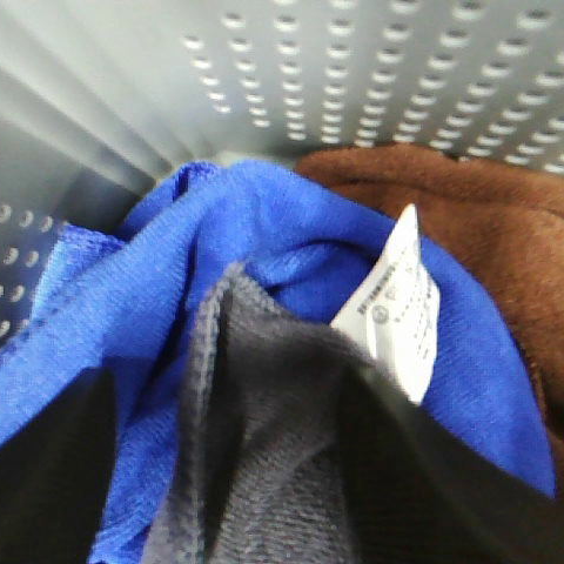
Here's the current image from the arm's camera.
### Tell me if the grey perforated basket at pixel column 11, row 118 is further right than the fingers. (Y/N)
N

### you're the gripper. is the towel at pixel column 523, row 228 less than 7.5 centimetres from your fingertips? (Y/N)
N

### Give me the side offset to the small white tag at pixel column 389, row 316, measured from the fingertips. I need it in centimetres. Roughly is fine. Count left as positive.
-3

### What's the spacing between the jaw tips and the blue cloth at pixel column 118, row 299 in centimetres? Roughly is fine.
4

